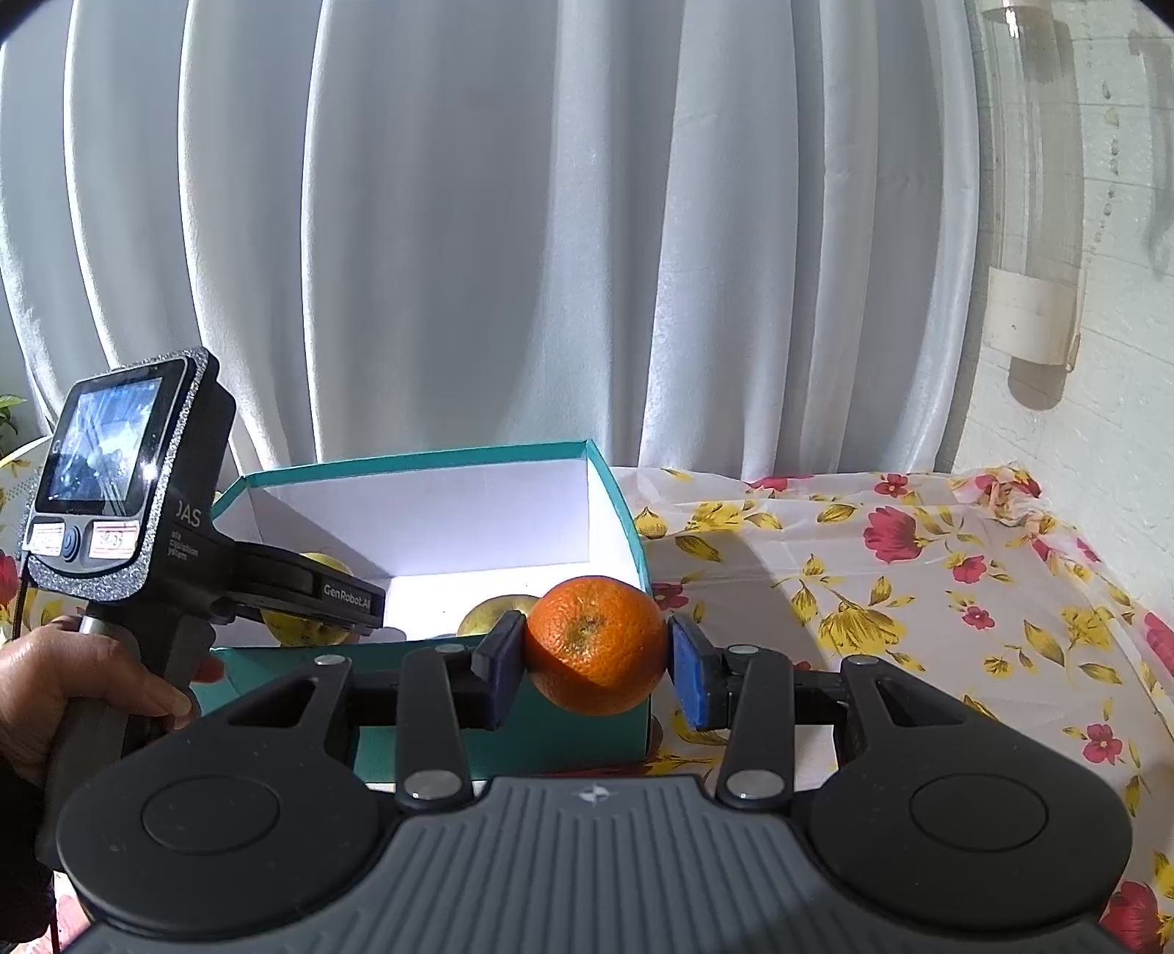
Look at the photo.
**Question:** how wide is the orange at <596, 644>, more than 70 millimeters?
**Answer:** no

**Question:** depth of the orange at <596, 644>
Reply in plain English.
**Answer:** Roughly 114 millimeters from the viewpoint.

